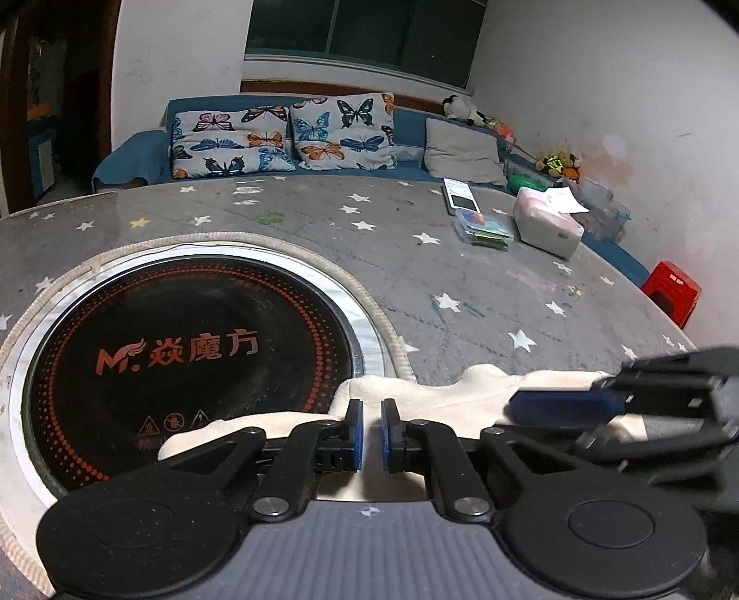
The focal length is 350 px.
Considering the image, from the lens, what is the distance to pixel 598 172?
1.737m

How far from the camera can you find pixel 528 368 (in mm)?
232

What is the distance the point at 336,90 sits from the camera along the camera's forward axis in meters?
1.944

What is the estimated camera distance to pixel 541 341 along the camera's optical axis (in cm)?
26.0

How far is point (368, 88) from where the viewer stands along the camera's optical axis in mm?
2148

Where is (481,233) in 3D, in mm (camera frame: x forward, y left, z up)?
(382, -130, 107)

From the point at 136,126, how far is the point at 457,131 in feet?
6.524

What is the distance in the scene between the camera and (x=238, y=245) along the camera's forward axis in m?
0.296

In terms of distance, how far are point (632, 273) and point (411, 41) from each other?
2.491 meters

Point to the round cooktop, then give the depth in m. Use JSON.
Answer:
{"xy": [184, 350], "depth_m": 0.194}

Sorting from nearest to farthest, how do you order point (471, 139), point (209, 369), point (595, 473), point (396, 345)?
point (595, 473) < point (209, 369) < point (396, 345) < point (471, 139)

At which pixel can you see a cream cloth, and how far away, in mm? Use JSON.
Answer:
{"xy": [415, 396], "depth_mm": 176}

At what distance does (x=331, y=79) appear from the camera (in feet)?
6.584

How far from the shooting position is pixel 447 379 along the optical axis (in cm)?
21.1

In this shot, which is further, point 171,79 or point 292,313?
point 171,79

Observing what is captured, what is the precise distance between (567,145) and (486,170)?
0.677m

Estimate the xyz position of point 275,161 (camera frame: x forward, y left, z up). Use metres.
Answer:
(1.480, 0.459, 0.782)

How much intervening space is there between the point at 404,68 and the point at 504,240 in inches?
112.33

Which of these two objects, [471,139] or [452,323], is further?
[471,139]
